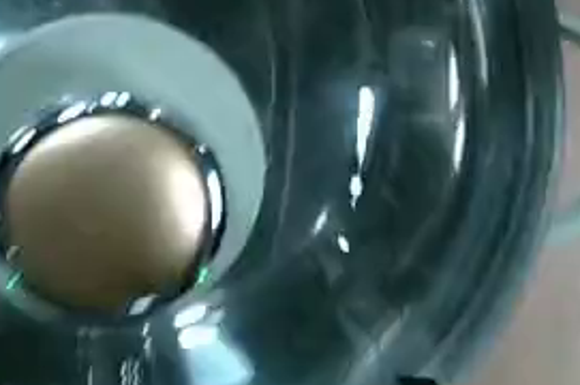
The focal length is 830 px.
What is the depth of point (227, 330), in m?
0.257
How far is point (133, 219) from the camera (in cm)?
14.7
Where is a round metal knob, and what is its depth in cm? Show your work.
Position in the image: (105, 214)
Edge pixels: (7, 233), (207, 193)
Apparent size = sqrt((207 - 7)^2 + (233 - 193)^2) = 204 px
Real size ≈ 3.6 cm
Distance = focal length * real size / apparent size = 830 * 3.6 / 204 = 14.6 cm
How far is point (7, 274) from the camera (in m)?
0.152
